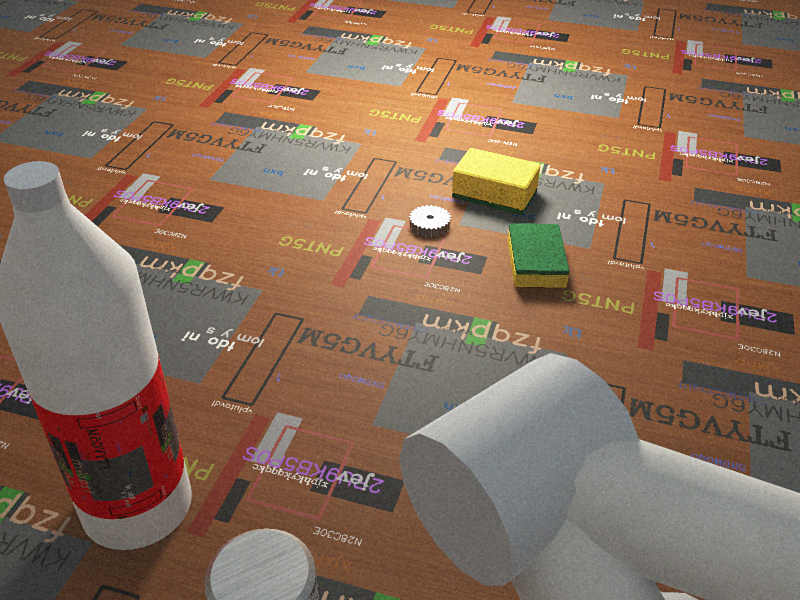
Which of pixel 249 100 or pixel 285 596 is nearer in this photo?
pixel 285 596

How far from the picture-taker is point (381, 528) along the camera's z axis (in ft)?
2.183

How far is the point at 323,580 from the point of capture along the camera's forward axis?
63.0 centimetres

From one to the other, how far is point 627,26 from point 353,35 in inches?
18.56

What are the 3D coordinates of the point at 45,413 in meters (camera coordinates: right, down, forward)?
(-0.235, 0.075, 0.556)

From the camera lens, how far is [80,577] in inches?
24.80

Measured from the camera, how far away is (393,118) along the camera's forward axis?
1.181 meters

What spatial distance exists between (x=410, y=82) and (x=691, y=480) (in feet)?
3.202

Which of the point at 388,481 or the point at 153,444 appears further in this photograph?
the point at 388,481

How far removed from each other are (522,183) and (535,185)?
45mm

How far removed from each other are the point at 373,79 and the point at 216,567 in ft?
3.023

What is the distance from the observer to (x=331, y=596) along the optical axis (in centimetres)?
62.0

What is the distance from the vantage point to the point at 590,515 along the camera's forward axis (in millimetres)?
389

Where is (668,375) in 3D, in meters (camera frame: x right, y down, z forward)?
(0.256, 0.072, 0.798)

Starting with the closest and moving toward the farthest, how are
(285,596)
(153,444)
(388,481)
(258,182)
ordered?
(285,596) → (153,444) → (388,481) → (258,182)

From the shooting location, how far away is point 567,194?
103.6 centimetres

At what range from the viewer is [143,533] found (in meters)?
0.641
